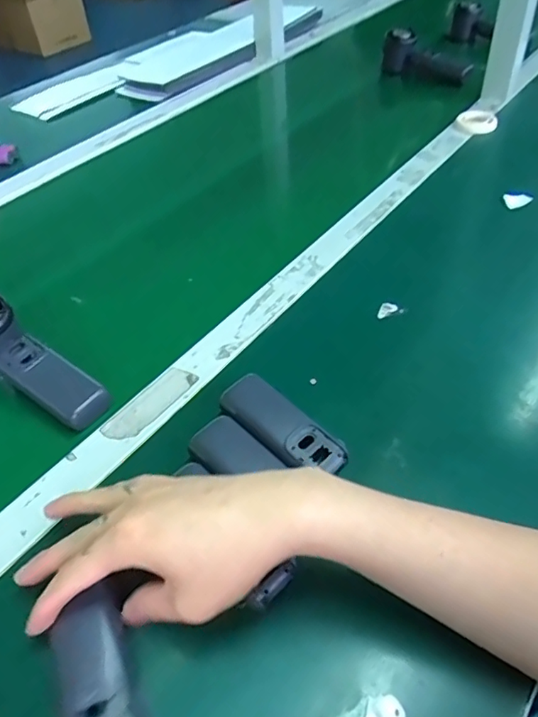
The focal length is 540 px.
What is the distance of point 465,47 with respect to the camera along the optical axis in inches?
38.14

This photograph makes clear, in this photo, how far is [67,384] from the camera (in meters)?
0.45

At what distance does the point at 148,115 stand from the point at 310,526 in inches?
32.63

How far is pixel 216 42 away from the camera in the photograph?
3.374ft

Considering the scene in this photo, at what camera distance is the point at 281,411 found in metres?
0.42

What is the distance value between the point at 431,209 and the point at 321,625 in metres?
0.48

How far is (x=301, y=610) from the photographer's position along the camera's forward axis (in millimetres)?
330

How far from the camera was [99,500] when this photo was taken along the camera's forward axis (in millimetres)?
342

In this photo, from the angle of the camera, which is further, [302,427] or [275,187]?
[275,187]

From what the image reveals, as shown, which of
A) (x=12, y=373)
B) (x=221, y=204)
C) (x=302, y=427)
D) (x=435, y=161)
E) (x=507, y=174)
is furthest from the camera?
(x=221, y=204)

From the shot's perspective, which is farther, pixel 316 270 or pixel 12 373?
pixel 316 270

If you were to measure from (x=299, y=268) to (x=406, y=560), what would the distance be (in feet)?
1.15

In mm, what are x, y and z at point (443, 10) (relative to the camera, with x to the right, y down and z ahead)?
(437, -873, 1364)

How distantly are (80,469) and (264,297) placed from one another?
9.32 inches

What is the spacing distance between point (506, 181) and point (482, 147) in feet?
0.40

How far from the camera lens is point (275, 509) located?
0.926 ft

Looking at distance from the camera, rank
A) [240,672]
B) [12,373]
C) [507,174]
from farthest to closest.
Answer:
1. [507,174]
2. [12,373]
3. [240,672]

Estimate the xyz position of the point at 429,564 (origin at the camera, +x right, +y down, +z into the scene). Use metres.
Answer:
(0.083, 0.106, 0.280)

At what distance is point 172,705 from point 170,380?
244mm

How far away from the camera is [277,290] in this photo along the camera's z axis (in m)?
0.55

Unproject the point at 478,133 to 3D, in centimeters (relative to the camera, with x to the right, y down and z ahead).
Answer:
(28.5, -30.7, 74.1)

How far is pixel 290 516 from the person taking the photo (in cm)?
28.1

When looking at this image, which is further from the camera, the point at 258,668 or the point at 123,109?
the point at 123,109
